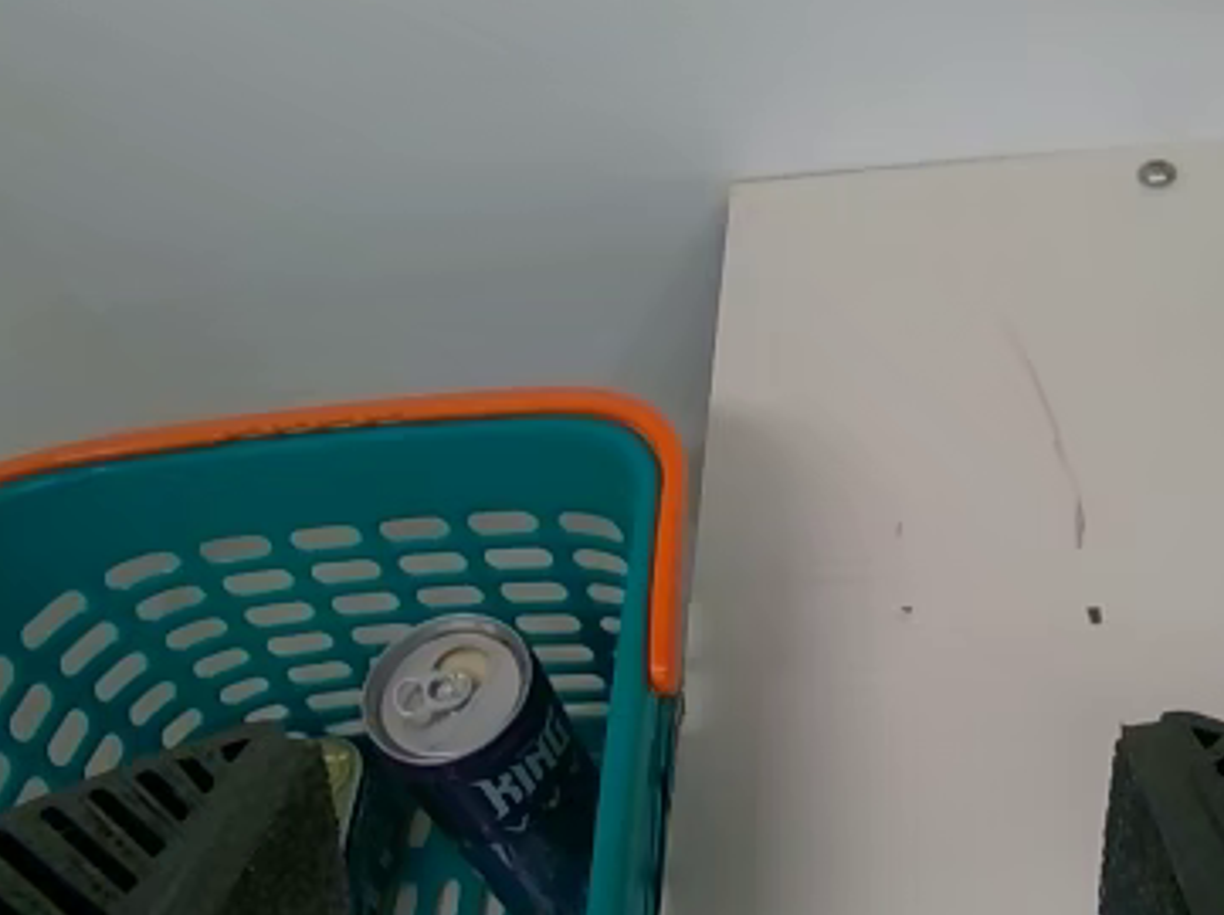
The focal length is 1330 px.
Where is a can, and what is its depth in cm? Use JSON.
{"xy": [466, 723], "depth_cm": 40.4}
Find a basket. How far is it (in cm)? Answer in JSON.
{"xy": [76, 608], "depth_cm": 47.7}
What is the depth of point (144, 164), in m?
0.548
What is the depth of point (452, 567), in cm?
49.1
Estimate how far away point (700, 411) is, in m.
0.652
